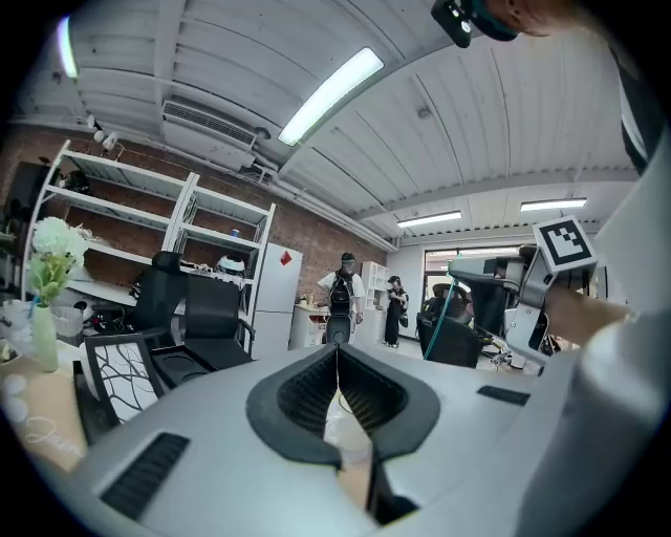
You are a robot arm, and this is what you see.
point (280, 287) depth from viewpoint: 189 cm.
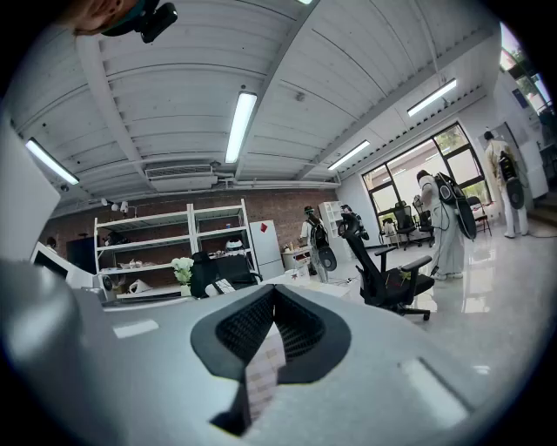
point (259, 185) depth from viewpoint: 317 cm.
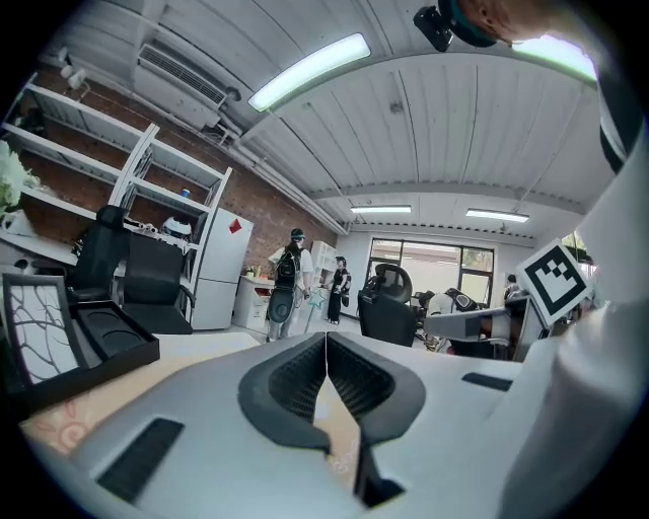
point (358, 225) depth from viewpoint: 455 cm.
